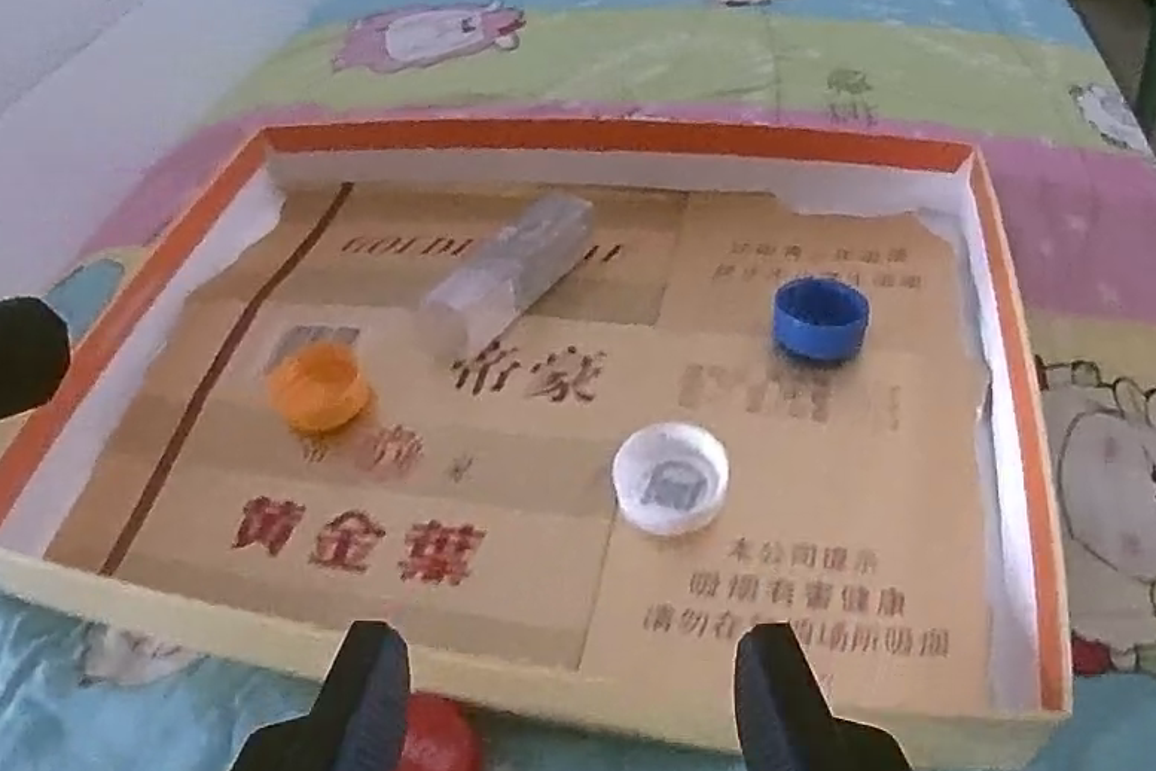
Operator: Pushing the blue cap located at 819,320 over toward the red cap located at 439,756: right or left, camera view?
Robot: left
Operator: Horizontally in the camera view, the space between the red cap located at 439,756 and the blue cap located at 819,320 lies on which side of the red cap located at 439,756, left or right?
Robot: right
